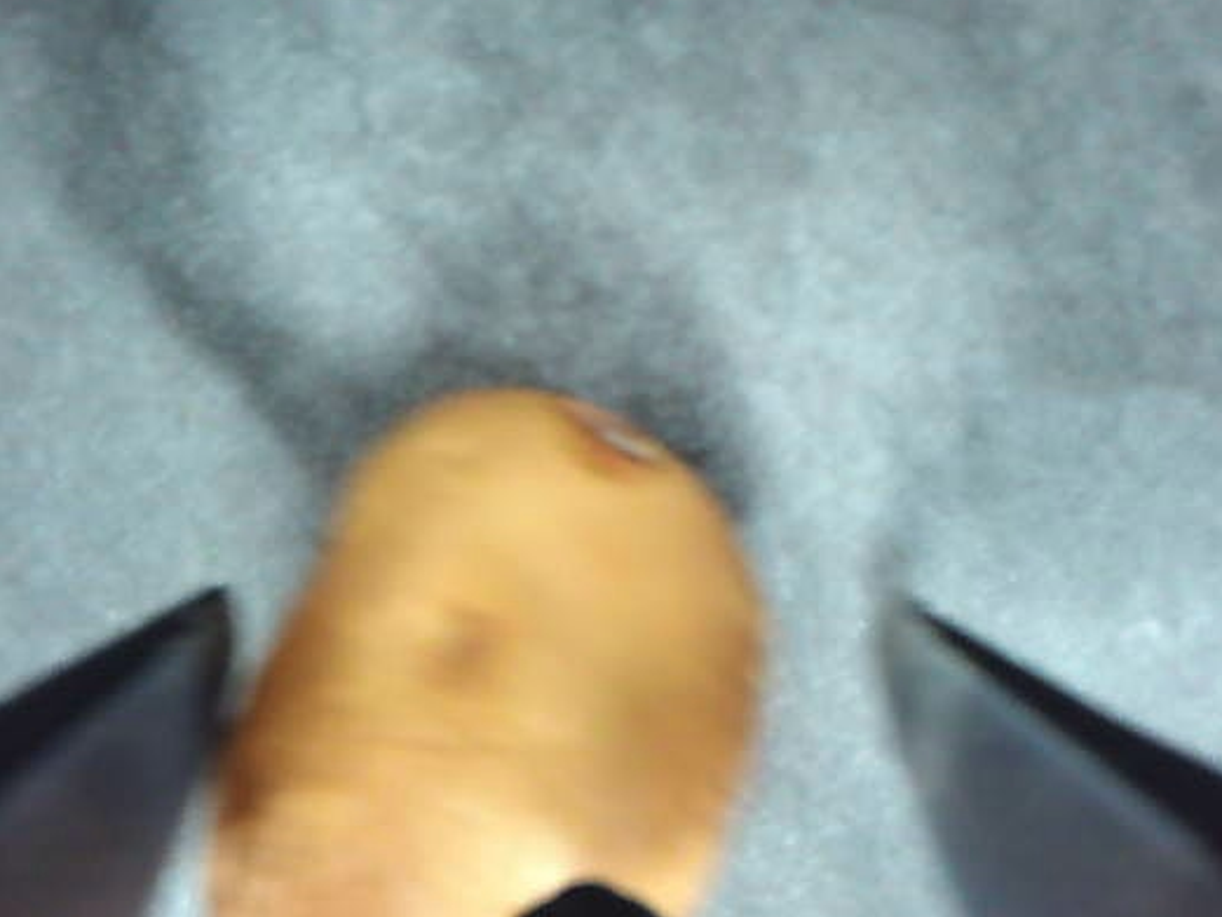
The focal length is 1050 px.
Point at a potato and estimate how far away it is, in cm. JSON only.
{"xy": [496, 669], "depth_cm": 10.4}
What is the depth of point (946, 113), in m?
0.116
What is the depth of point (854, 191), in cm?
12.2
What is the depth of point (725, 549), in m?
0.122
